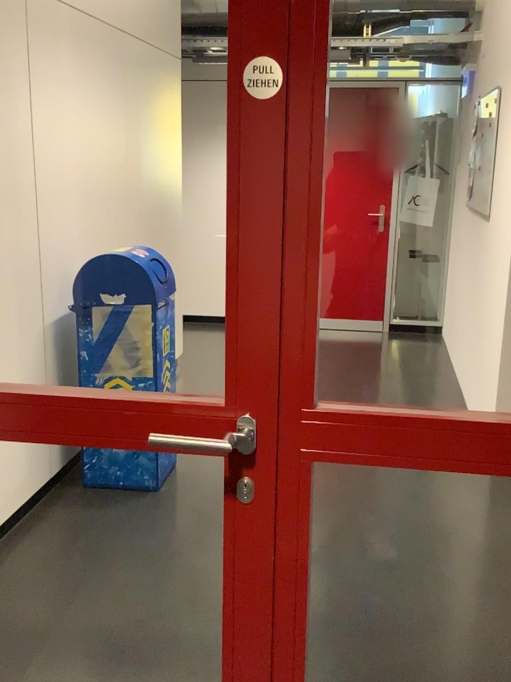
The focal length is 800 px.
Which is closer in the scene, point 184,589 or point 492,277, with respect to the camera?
point 184,589

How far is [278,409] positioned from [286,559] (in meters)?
0.28

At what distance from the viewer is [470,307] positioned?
4.41 m

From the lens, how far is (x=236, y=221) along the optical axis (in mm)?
1277

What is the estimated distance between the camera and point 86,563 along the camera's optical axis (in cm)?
301

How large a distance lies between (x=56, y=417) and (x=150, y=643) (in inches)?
54.9

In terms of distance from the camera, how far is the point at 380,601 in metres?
2.80

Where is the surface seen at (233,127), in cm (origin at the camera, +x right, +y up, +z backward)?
(-3, 32, -122)

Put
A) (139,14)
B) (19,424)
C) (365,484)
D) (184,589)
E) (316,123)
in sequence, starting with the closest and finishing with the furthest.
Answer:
1. (316,123)
2. (19,424)
3. (184,589)
4. (365,484)
5. (139,14)

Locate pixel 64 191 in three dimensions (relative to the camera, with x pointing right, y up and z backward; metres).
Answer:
(-0.87, 0.68, -3.66)

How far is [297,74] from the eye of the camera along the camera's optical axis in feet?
3.94

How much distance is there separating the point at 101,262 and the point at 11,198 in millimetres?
542

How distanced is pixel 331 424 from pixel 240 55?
596 mm

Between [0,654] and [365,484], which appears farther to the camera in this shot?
[365,484]

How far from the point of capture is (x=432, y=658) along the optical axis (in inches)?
97.9

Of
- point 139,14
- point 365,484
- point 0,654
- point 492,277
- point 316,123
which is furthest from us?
point 139,14

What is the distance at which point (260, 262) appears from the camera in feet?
4.20

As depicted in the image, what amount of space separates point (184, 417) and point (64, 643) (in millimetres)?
1494

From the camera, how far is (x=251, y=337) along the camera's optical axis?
131 centimetres

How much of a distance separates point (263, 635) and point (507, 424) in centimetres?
57

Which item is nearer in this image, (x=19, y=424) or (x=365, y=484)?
(x=19, y=424)

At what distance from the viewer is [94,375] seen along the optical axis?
364 centimetres

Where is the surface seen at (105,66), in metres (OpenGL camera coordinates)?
(-0.78, 1.42, -4.22)
